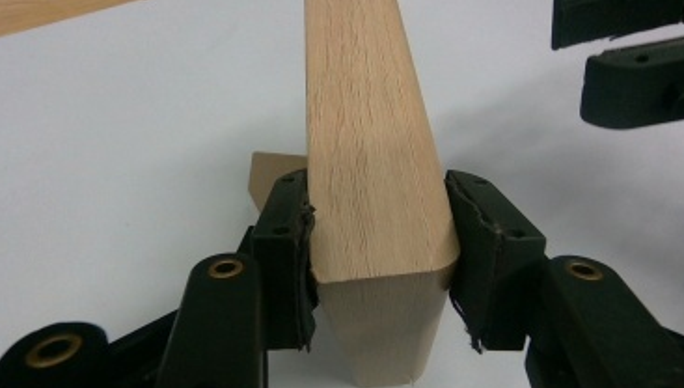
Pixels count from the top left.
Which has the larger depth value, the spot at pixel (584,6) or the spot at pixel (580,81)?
The more distant is the spot at pixel (580,81).

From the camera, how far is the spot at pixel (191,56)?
28.2cm or so.

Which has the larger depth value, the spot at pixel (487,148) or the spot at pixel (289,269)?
The spot at pixel (487,148) lies farther out.

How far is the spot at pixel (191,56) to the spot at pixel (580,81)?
Around 29.4cm, point to point.

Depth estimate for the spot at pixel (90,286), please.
It's about 18.6cm away.

